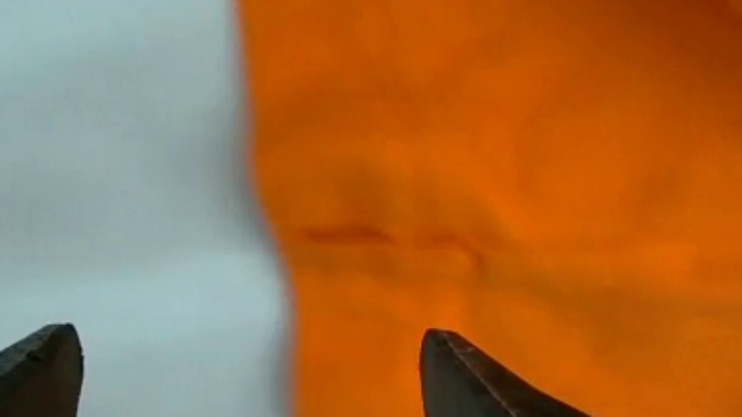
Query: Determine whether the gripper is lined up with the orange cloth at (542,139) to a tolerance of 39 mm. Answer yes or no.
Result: No
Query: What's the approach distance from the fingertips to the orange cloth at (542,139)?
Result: 86 mm
